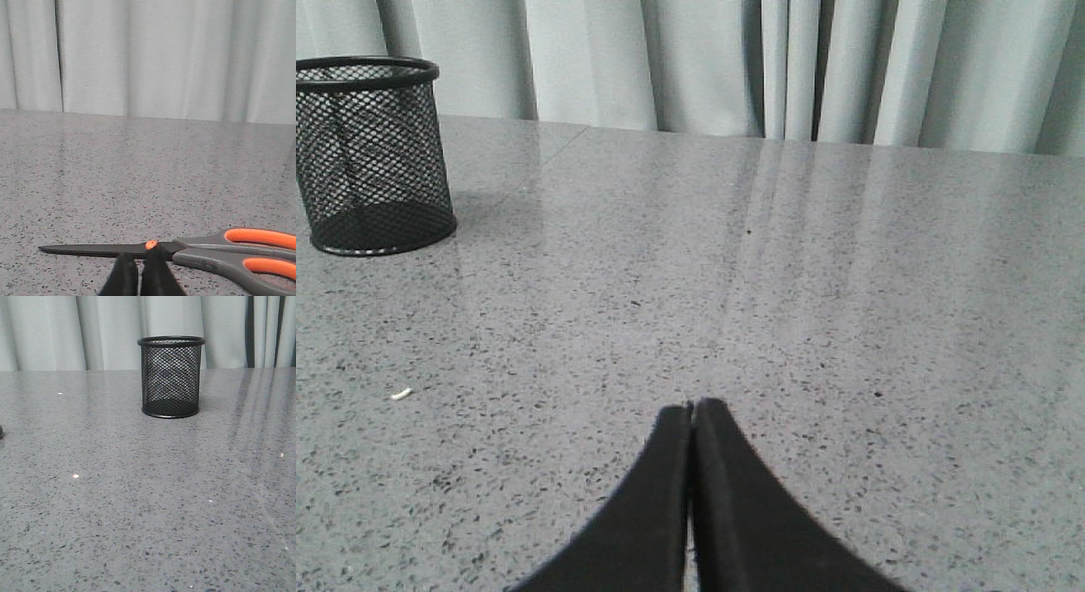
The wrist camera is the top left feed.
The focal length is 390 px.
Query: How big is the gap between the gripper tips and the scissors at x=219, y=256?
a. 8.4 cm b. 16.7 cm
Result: b
